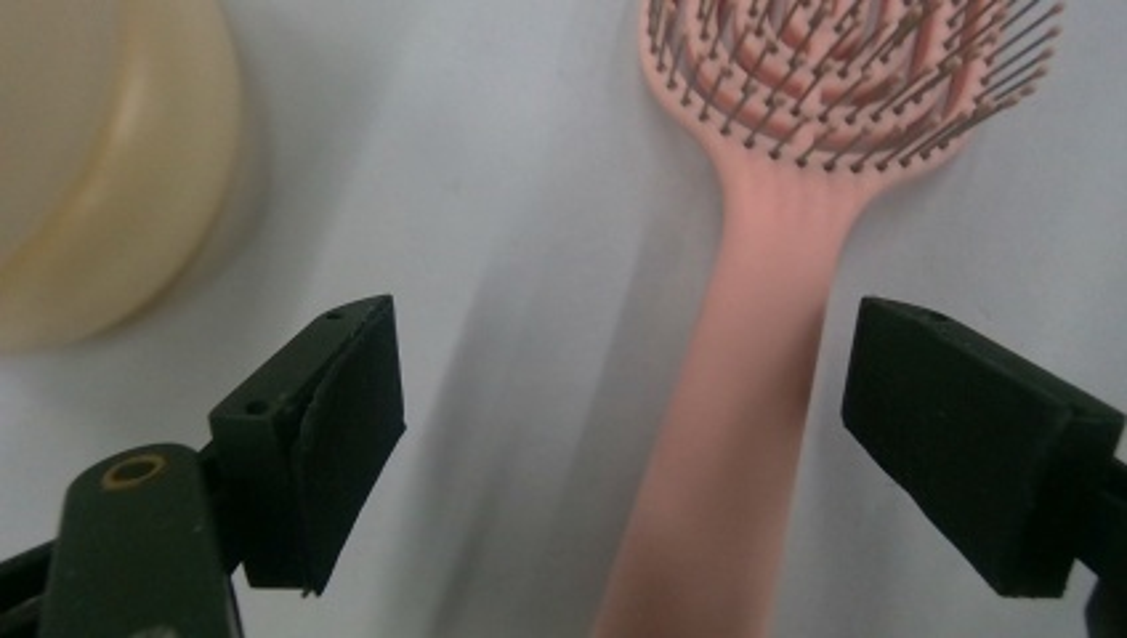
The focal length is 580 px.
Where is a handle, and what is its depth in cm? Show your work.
Pixel: (695, 575)
Endpoints: (672, 400), (802, 439)
Apparent span = sqrt((802 - 672)**2 + (439 - 400)**2) = 136 px
Actual span ~ 2.3 cm
Distance from the camera = focal length * actual span / apparent span = 580 * 2.3 / 136 = 9.8 cm
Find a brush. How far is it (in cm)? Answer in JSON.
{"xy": [830, 94], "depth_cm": 10.5}
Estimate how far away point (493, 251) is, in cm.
12.8
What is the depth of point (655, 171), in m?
0.13
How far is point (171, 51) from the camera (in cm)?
10.8
